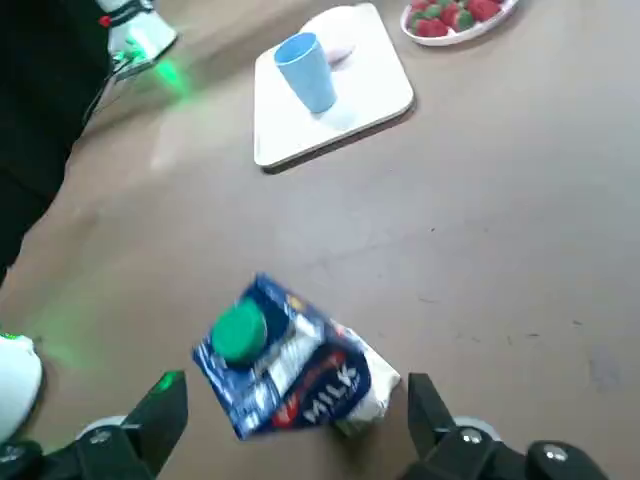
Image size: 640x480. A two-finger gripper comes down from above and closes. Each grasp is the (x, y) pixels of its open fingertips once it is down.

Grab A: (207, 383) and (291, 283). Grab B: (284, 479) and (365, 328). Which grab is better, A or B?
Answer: A

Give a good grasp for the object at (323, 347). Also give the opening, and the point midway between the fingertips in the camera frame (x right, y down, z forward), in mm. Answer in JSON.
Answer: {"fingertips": [[223, 414], [322, 301]], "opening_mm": 90, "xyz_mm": [-29, 71, 238]}

